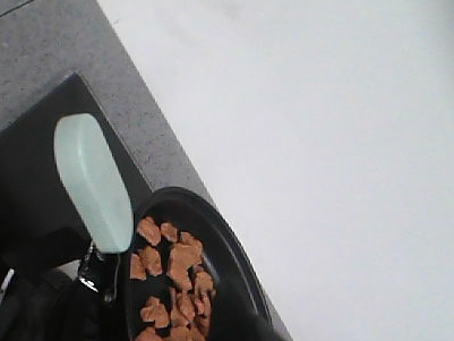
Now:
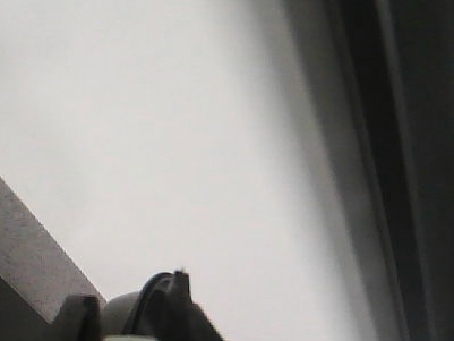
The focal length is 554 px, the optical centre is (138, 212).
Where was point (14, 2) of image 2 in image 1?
[267, 72]
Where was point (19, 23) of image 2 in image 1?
[269, 88]
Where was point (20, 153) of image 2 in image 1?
[252, 205]
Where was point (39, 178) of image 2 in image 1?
[264, 230]
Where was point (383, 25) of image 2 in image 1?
out of view
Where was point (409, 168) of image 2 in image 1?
out of view
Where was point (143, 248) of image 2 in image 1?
[359, 317]
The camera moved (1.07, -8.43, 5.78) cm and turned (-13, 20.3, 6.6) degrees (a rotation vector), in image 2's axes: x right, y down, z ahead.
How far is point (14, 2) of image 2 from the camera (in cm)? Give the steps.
In image 1: (267, 72)
Lens distortion: small
Corrected for the turn = (267, 72) rotated by (13, -20.3, -6.6) degrees = (44, -74)
Shift in y = -74 - 2 = -76 px
Pixels from centre = -74 - 212 = -286 px
Depth = (focal length * move down - pixels from centre * move ahead) / shift = (554 * (-8.43) - (-286) * 5.78) / (-76) = (-4670.22 - (-1653.08)) / (-76) = -3017.14 / (-76) = 39.7 cm
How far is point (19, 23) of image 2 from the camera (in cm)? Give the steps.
In image 1: (269, 88)
Lens distortion: small
Corrected for the turn = (269, 88) rotated by (13, -20.3, -6.6) degrees = (48, -55)
Shift in y = -55 - 23 = -78 px
Pixels from centre = -55 - 212 = -267 px
Depth = (focal length * move down - pixels from centre * move ahead) / shift = (554 * (-8.43) - (-267) * 5.78) / (-78) = (-4670.22 - (-1543.26)) / (-78) = -3126.96 / (-78) = 40.1 cm
